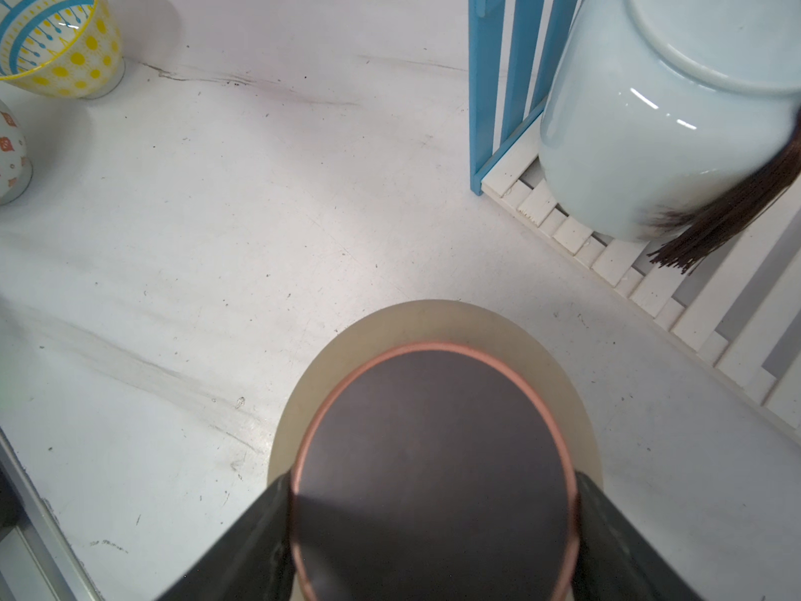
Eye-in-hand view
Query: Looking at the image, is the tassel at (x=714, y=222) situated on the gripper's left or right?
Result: Hmm, right.
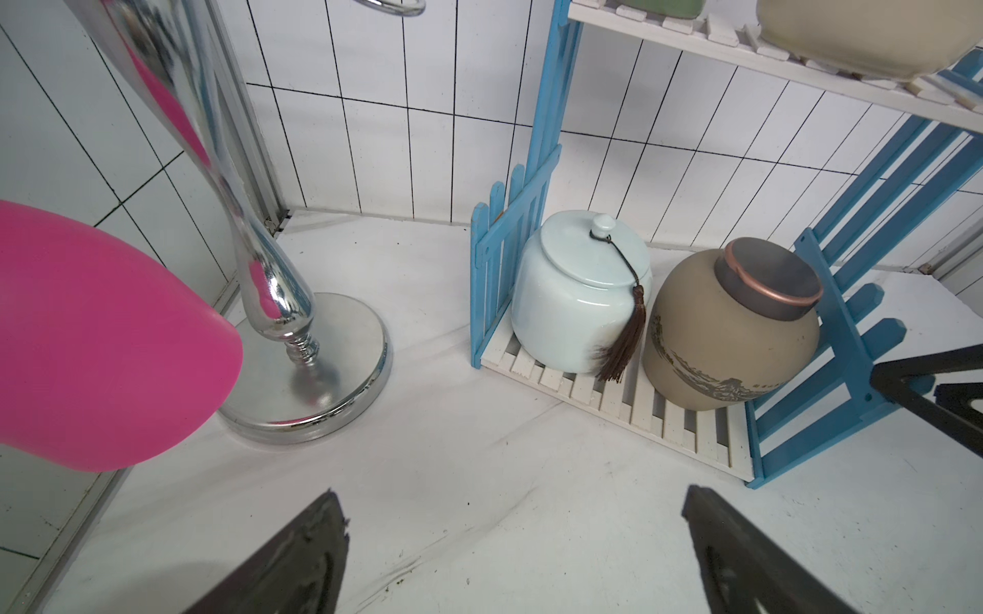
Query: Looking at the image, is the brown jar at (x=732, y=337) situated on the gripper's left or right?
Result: Hmm, right.
